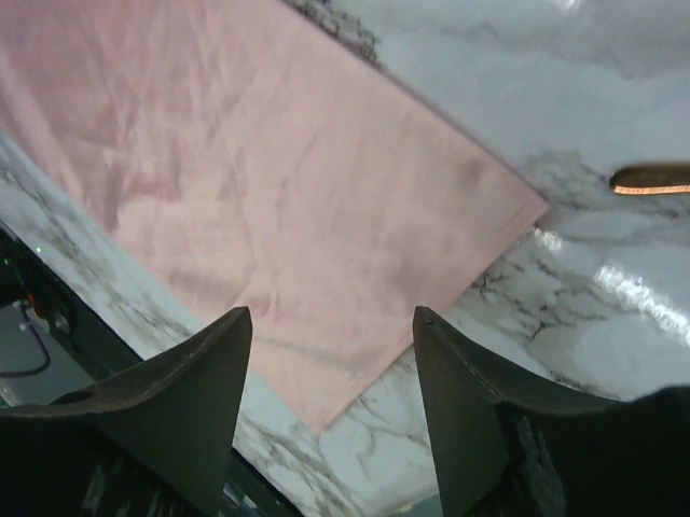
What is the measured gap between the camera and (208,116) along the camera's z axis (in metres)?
0.244

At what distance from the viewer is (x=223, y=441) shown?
11.7cm

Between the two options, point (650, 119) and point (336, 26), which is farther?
point (336, 26)

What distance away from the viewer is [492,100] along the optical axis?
163 mm

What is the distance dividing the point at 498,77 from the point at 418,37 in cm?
3.6

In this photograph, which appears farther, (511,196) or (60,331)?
(60,331)

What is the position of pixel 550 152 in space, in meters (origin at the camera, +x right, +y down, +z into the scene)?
(0.077, -0.041, 0.160)

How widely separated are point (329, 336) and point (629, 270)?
16.8 centimetres

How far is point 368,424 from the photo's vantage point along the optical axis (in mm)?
288

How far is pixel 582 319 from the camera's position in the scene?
18.0cm

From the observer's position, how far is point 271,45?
0.667 ft

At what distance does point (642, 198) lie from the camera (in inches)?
5.92

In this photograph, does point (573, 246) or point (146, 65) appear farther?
point (146, 65)

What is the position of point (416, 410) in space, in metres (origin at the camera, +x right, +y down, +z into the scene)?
(0.042, 0.091, 0.257)

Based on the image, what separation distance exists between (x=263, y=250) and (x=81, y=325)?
351 mm

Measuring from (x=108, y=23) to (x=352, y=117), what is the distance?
17.8cm

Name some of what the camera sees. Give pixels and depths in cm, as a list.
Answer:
- utensil (651,178): 14.6 cm

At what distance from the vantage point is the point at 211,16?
214 mm
